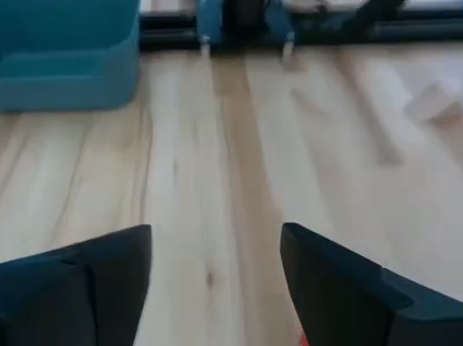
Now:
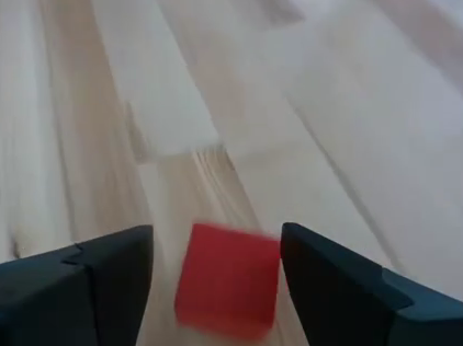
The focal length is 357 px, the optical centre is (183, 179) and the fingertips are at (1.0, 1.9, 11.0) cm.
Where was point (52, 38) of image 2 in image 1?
[230, 145]
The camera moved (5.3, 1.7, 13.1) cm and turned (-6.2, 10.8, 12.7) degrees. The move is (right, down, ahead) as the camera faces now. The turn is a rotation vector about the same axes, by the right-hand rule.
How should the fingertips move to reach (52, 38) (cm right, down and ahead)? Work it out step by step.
In image 1: (230, 145)
Lens distortion: small
Corrected for the turn = (230, 145) rotated by (6.2, -10.8, -12.7) degrees = (150, 104)
Shift in x = 150 - 52 = 98 px
Pixels from centre = 150 - 183 = -33 px
Depth = (focal length * move right - pixels from centre * move ahead) / shift = (357 * 5.3 - (-33) * 13.1) / 98 = (1892.1 - (-432.3)) / 98 = 2324.4 / 98 = 23.7 cm
Right of the camera = (x - centre x) * depth / focal length = (52 - 183) * 23.7 / 357 = -8.7 cm
Down from the camera = (y - centre y) * depth / focal length = (38 - 179) * 23.7 / 357 = -9.4 cm
Offset = (right, down, depth) - fingertips = (-8.7, -9.4, 23.7) - (1.0, 1.9, 11.0) = (-9.7, -11.3, 12.7) cm
Is that point where the fingertips would close? no
